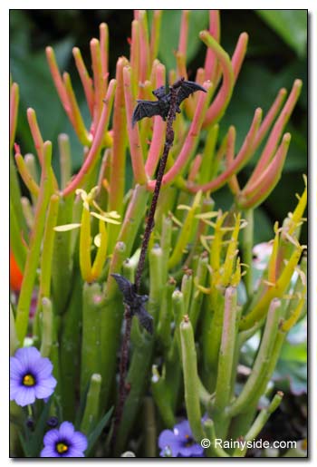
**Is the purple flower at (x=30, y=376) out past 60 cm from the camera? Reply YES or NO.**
NO.

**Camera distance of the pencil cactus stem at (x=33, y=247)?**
Approx. 41.9 cm.

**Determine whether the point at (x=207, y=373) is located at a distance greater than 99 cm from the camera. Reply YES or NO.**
NO.

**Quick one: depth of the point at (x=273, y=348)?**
Approx. 42.3 cm.

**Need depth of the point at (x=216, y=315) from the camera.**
Approx. 42.2 cm.

